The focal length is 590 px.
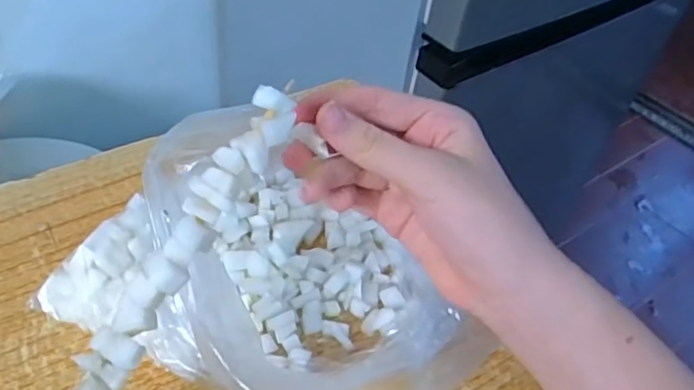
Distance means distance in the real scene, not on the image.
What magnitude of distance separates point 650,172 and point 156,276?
1.877m

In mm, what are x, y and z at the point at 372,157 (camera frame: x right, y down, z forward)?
(10, -16, 256)

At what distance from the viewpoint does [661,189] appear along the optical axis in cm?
179.7

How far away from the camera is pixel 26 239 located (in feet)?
1.215

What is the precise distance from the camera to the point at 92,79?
0.990 m

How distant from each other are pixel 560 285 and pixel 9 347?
29.4 centimetres

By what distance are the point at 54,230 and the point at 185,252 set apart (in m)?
0.219

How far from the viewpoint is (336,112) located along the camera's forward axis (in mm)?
255

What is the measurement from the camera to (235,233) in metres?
0.379

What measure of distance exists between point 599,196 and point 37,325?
1659 millimetres

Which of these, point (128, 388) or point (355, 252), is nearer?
point (128, 388)

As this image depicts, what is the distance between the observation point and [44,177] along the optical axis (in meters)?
0.412

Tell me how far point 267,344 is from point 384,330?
0.069m

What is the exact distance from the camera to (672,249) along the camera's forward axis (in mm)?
1634

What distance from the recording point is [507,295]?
0.258 m

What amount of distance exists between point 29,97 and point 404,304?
2.790 ft

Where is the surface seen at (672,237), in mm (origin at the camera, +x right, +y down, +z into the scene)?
(851, 113, 1669)

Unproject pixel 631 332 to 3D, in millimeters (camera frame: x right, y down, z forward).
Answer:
(116, 57, 258)

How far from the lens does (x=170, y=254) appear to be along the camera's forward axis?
0.208 metres
